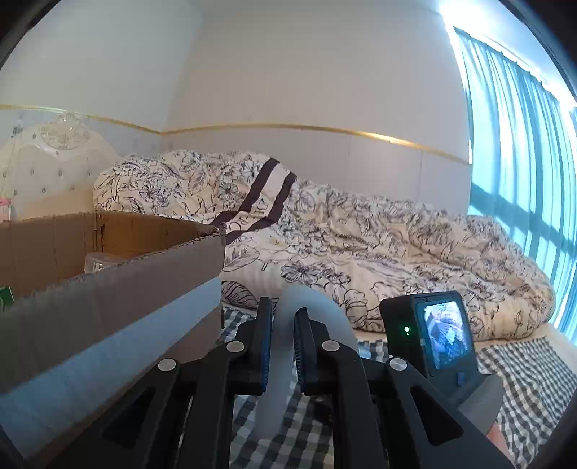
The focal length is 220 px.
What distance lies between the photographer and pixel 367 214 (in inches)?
25.48

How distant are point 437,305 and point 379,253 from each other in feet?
1.458

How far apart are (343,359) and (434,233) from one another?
0.628 m

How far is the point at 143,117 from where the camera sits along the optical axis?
3.801ft

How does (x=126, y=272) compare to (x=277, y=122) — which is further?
(x=277, y=122)

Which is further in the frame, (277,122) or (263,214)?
(277,122)

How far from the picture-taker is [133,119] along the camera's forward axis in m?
1.085

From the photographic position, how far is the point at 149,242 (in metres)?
0.228

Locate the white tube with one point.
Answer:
(278, 364)

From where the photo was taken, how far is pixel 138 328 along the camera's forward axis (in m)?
0.092

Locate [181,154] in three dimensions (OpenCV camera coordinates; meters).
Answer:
(-0.387, -0.369, 0.764)

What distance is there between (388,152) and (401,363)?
46.22 inches

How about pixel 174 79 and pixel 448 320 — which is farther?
pixel 174 79

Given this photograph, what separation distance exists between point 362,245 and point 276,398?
1.663 ft

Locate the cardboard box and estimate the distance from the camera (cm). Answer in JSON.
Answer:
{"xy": [108, 281], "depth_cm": 7.4}

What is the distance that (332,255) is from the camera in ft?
1.559

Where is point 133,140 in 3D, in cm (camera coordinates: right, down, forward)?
(-99.8, -72.9, 114.8)

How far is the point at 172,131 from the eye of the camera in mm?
1346

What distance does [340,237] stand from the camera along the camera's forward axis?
61.1cm
